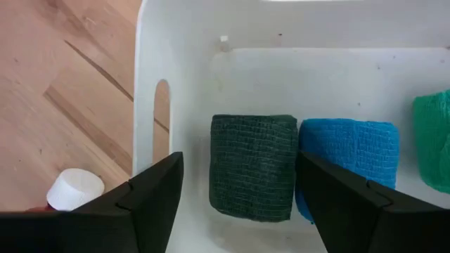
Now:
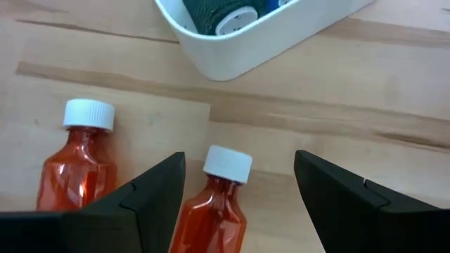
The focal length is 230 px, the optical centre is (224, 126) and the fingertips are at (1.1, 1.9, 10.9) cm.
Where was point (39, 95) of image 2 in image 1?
[52, 128]
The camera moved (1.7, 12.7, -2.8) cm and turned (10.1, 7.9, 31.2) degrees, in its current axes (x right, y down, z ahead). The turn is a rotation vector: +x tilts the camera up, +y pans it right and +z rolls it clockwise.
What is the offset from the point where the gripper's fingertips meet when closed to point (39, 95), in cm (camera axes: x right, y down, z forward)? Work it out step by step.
Same point in image 1: (52, 128)
Lens distortion: small
Without the rotation = (52, 128) rotated by (-10.1, -7.9, -31.2) degrees = (30, 286)
Shift in y = 286 - 95 = 191 px
Pixels from centre = 286 - 126 = 160 px
Depth = (focal length * move down - pixels from centre * move ahead) / shift = (230 * 12.7 - 160 * (-2.8)) / 191 = (2921 - (-448)) / 191 = 3369 / 191 = 17.6 cm
Right of the camera = (x - centre x) * depth / focal length = (39 - 224) * 17.6 / 230 = -14.2 cm
Down from the camera = (y - centre y) * depth / focal length = (95 - 126) * 17.6 / 230 = -2.4 cm
From the fingertips = (right, down, depth) - fingertips = (-14.2, -2.4, 17.6) - (1.1, 1.9, 10.9) = (-15.3, -4.3, 6.7) cm
Between the fingers? no
